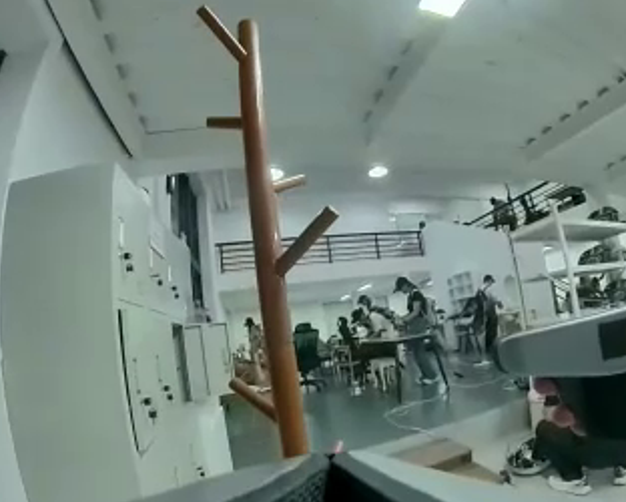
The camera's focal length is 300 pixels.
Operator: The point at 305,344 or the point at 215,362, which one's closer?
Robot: The point at 215,362
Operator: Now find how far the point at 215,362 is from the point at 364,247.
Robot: 4.77 meters
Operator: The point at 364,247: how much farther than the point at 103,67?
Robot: 4.57 meters
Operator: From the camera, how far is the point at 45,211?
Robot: 0.79 meters
